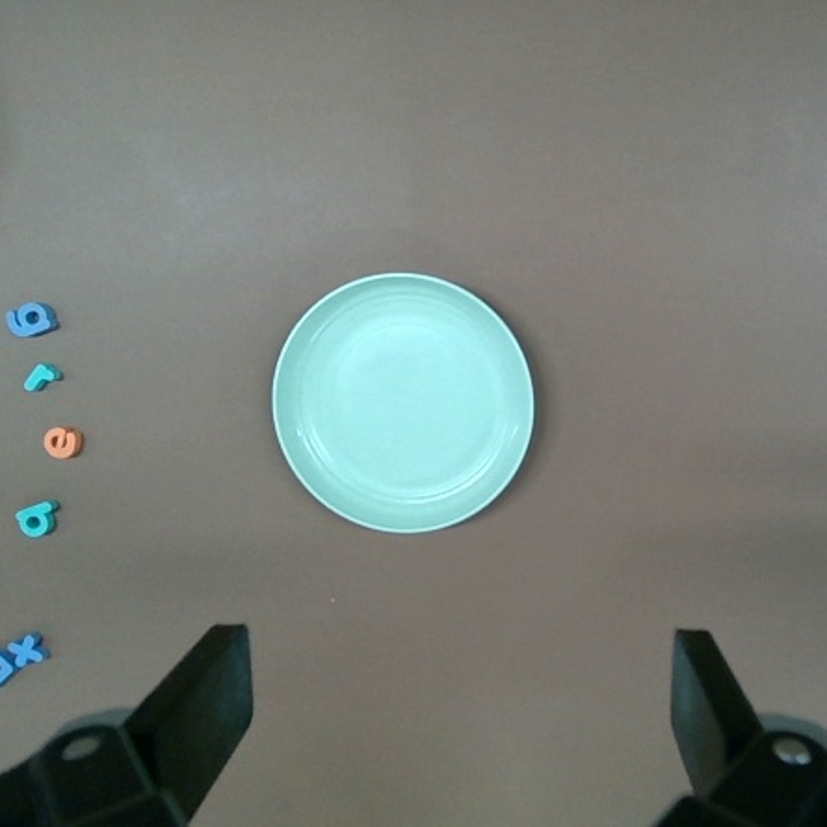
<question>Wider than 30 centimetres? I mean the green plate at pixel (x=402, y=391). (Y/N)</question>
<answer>N</answer>
